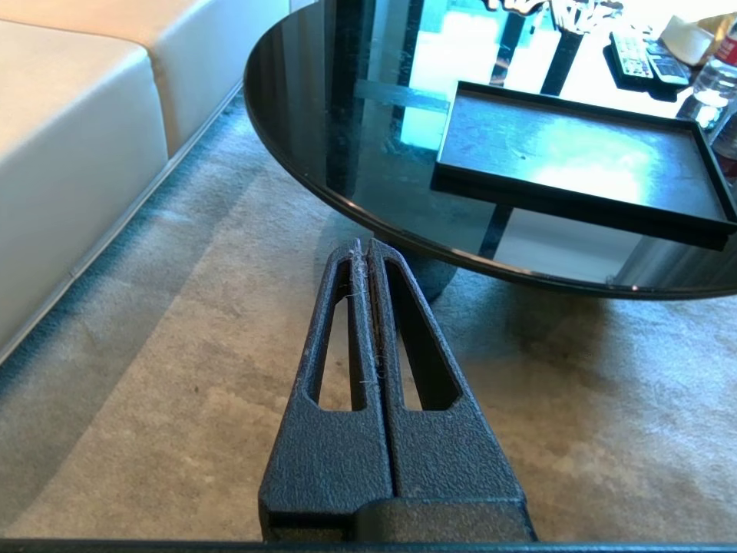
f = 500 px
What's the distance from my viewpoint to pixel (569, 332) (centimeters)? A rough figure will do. 108 centimeters
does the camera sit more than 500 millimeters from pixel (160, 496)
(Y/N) Y
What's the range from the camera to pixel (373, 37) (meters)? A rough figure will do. 0.94 meters
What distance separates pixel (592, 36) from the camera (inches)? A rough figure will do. 41 inches
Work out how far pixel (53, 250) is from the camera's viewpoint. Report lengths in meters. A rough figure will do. 0.78 meters
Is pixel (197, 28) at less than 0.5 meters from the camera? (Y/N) N
